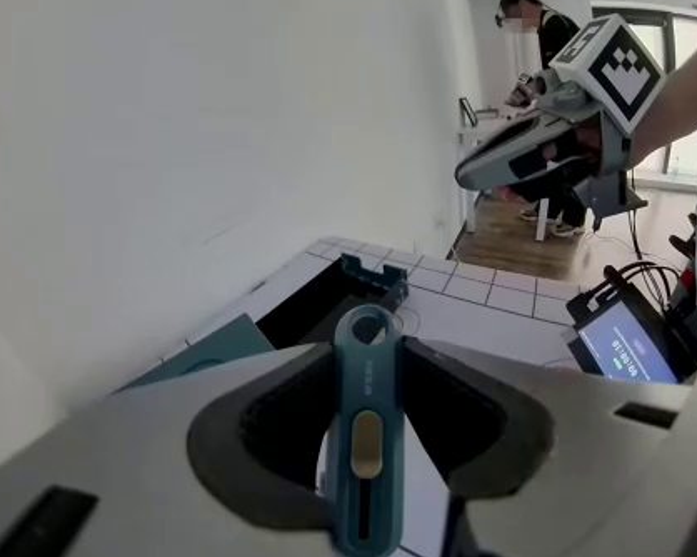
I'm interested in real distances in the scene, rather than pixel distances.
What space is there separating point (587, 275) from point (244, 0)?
1.869 metres

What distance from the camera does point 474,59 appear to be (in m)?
1.383

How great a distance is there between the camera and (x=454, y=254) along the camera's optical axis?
1.510 m

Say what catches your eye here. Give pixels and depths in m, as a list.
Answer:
- teal knife (367,441): 0.090 m

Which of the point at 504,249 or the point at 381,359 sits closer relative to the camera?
the point at 381,359

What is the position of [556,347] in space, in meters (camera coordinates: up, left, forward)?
(-0.097, -0.250, 0.258)

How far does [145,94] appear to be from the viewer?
0.783 ft

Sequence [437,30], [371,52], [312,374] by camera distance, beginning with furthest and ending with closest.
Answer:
[437,30]
[371,52]
[312,374]

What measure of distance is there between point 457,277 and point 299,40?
574mm

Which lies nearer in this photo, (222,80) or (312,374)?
(312,374)

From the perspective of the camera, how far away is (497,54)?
55.59 inches

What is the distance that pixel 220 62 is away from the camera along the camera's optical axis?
11.62 inches

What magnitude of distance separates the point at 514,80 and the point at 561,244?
1.491 metres

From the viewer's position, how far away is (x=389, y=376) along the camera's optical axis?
0.100 meters

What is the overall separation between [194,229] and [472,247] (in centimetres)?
158.8

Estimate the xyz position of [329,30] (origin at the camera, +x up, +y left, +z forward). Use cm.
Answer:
(58.1, 5.5, 41.7)

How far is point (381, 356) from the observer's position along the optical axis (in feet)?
0.339

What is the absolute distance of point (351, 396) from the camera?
9.9 cm
